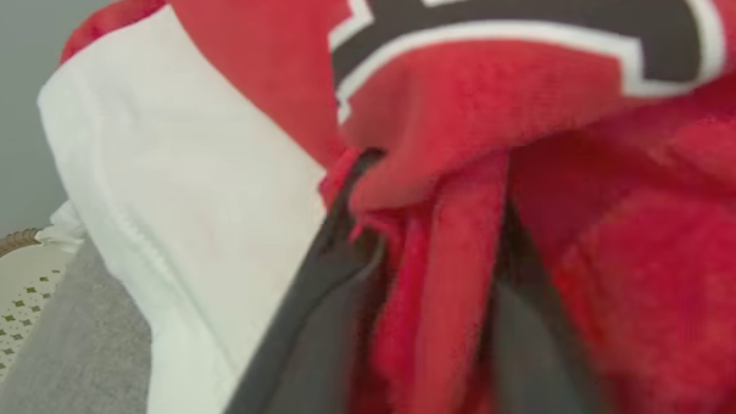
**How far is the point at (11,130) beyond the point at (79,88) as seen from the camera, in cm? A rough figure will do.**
The point at (11,130) is farther by 34 cm.

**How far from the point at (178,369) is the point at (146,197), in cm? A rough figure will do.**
Around 4 cm.

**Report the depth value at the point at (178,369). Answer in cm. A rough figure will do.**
It's 14 cm away.

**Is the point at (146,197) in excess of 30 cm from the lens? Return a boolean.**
False

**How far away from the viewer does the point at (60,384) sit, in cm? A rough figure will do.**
I'd say 17 cm.

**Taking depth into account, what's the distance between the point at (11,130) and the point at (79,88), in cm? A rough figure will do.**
41 cm

